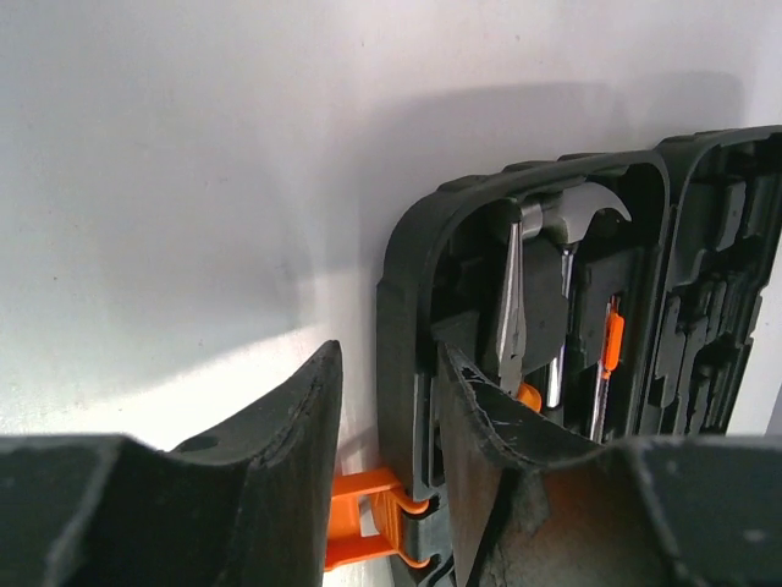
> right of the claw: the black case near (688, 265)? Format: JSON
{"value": true}
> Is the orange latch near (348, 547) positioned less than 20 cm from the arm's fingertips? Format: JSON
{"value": true}
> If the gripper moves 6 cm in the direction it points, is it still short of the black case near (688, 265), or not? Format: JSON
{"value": true}
